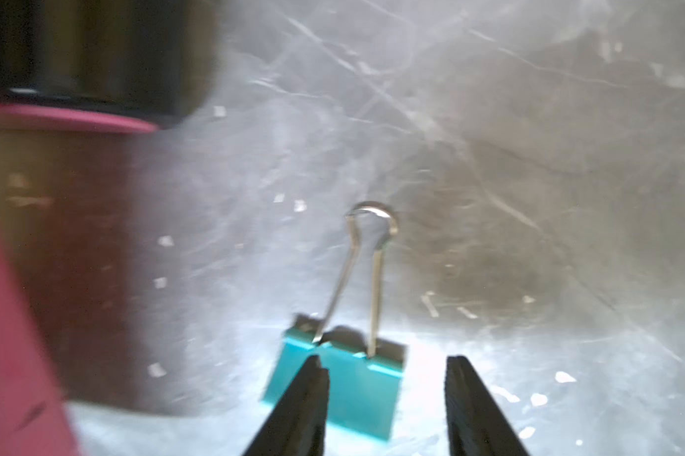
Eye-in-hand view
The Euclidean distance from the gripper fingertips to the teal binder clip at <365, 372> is 2 in.
